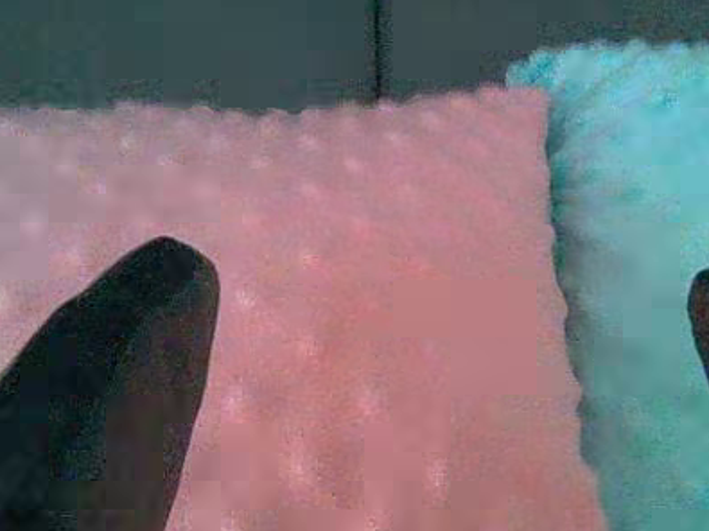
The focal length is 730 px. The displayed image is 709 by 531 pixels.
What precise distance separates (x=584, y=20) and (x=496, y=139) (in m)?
0.204

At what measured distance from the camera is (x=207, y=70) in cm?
37.8

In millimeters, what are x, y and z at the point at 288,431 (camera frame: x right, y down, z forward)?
(-14, 34, 152)

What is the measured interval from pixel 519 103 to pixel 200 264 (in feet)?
0.597

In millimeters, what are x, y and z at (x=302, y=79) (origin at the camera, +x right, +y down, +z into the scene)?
(-27, -98, 379)

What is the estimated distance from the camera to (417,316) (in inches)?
6.91

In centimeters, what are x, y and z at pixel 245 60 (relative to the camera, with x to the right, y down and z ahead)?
(-5.8, -10.9, 38.4)

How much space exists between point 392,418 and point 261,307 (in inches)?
1.63

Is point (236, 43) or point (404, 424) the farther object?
point (236, 43)

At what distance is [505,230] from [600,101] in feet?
0.291

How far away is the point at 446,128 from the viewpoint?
0.234 meters

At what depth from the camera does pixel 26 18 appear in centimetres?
39.2

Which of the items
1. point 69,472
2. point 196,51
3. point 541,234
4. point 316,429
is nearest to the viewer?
point 69,472

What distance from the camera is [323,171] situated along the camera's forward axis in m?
0.210

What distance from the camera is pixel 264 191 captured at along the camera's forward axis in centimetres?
20.1

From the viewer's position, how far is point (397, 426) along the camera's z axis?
0.155m

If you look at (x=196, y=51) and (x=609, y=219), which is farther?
(x=196, y=51)

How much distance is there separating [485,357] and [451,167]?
7.1 centimetres

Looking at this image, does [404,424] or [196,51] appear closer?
[404,424]

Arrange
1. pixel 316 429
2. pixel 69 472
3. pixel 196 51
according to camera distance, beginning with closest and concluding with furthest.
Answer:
pixel 69 472
pixel 316 429
pixel 196 51

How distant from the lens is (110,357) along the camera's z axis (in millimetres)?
72

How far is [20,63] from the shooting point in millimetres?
372

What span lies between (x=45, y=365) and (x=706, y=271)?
8.6cm
